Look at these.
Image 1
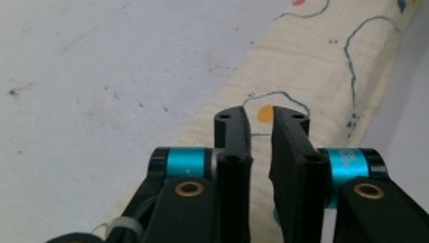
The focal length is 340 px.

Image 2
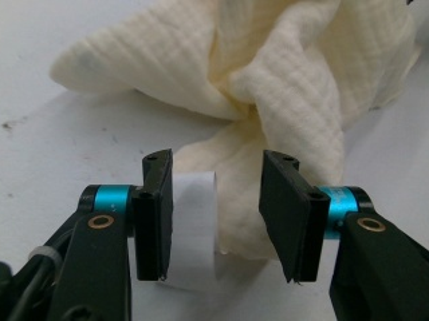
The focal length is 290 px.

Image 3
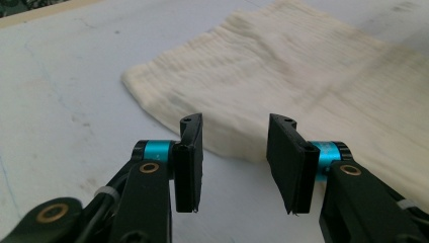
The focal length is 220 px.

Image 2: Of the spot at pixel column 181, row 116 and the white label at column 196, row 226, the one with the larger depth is the spot at pixel column 181, row 116.
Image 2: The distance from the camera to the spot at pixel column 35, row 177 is 13.3 cm.
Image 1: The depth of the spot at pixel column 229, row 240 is 8.1 cm.
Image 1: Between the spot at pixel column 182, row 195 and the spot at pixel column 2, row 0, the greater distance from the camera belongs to the spot at pixel column 2, row 0.
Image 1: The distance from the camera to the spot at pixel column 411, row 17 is 24.2 cm.
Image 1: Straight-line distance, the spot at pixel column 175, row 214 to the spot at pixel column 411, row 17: 25.3 cm.
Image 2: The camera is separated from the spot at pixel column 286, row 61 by 11.9 cm.
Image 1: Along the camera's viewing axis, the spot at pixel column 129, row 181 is 16.0 cm out.
